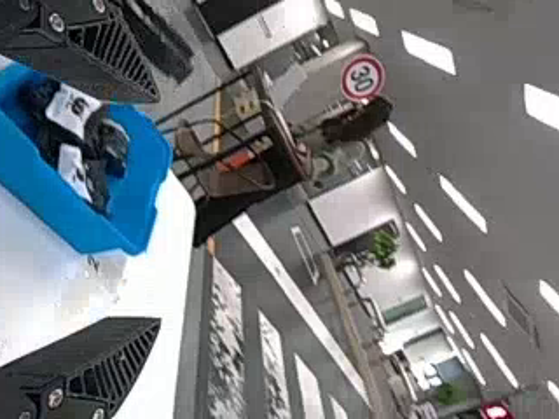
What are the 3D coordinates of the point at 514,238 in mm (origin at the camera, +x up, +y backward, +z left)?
(-316, -4007, -2570)

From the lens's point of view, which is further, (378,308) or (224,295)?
(378,308)

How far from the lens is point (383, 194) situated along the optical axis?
24.798 ft

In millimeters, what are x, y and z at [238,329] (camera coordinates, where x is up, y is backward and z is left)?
(-862, -2746, 292)

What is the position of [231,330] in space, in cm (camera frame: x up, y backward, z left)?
(-83.9, -263.5, 32.8)

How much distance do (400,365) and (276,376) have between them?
4787mm

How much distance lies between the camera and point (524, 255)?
12.943 ft

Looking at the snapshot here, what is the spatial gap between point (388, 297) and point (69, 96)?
753.4 cm

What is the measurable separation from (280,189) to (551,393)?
16.006 ft

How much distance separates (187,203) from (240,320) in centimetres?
212.9

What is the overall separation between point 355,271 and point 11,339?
7.40 meters

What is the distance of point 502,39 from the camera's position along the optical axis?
9.135 feet

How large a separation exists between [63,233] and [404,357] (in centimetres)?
735.1

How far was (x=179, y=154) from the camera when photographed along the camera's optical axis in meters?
2.07

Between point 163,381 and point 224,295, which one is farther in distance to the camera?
point 224,295

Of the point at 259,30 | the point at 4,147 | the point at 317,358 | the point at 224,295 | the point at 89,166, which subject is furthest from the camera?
the point at 259,30

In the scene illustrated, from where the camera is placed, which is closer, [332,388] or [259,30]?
[332,388]

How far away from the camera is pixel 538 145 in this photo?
2949 millimetres

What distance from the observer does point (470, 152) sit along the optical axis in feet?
13.43

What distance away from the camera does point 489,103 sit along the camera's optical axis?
3.32 m

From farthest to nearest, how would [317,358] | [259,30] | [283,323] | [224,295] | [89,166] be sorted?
[259,30] → [317,358] → [283,323] → [224,295] → [89,166]

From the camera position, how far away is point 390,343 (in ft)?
23.41

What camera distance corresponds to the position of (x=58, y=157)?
0.49 meters
